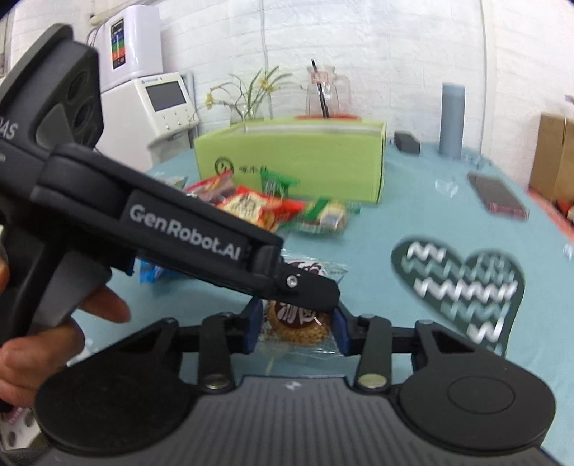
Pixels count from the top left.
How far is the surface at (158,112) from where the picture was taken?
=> It's about 69.1 cm away.
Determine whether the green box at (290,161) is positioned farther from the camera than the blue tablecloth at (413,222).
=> Yes.
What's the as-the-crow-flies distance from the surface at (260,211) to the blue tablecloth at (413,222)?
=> Looks like 17.9 cm.
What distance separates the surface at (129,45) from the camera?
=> The surface at (129,45) sits about 56.1 cm away.
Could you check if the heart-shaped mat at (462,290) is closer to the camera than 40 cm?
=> Yes.
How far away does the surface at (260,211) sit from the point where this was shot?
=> The depth is 26.1 cm.
